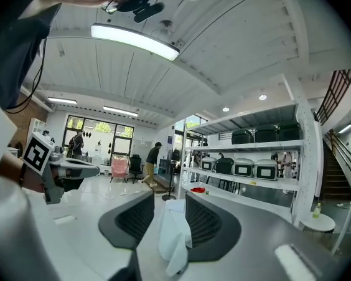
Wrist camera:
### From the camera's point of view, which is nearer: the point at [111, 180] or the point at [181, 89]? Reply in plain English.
The point at [181, 89] is closer.

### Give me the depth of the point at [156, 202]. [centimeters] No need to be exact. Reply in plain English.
I'd estimate 215cm.

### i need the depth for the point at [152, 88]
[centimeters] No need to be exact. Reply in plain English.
About 225cm.

